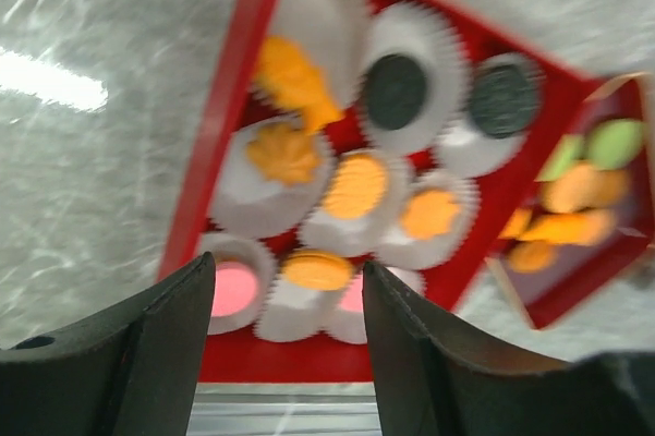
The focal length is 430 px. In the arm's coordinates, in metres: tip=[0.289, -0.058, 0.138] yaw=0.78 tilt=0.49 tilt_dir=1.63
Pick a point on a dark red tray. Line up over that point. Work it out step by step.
Dark red tray: pixel (237, 358)
Spot straight below the gripper: (229, 151)
Error right in the image ≈ -0.010 m
Error up in the image ≈ -0.141 m
Image right, in the arm's axes = (cos(yaw), sin(yaw)) = (cos(0.78), sin(0.78)) = (0.711, 0.703)
Image up, in the arm's axes = (-sin(yaw), cos(yaw)) = (-0.703, 0.711)
Move = error right × image right + error up × image up = -0.010 × (0.711, 0.703) + (-0.141) × (-0.703, 0.711) = (0.092, -0.107) m
Target = tip + move = (0.289, -0.058) + (0.092, -0.107) = (0.381, -0.165) m
Distance to move = √(0.092² + (-0.107)²) = 0.141 m
Lined up already (within 0.02 m)? 0.141 ≥ 0.02, so no
